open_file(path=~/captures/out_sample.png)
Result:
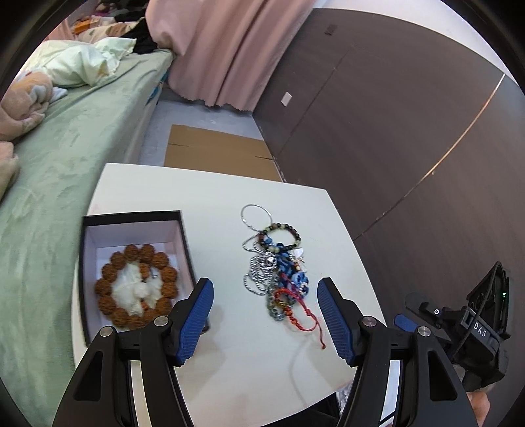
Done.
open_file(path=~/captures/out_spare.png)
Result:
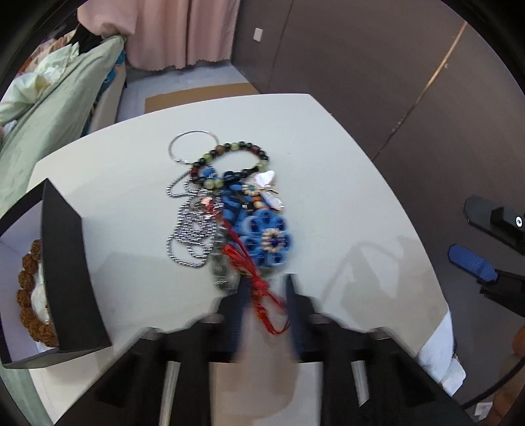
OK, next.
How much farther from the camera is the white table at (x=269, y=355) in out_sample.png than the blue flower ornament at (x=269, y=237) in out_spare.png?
6.6 centimeters
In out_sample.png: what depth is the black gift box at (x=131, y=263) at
approximately 17.6 centimeters
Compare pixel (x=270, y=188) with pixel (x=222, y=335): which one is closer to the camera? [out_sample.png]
pixel (x=222, y=335)
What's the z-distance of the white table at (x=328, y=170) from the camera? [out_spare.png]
approximately 19.4 centimeters
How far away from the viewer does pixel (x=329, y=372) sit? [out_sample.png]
approximately 20.0 centimeters
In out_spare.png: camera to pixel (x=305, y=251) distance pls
approximately 15.2 centimeters
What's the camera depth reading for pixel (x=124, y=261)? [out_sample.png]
approximately 16.5 centimeters
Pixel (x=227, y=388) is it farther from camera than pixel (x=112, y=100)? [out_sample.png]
no
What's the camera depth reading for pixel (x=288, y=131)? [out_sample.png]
approximately 113.5 centimeters
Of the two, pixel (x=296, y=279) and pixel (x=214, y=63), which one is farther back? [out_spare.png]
pixel (x=214, y=63)
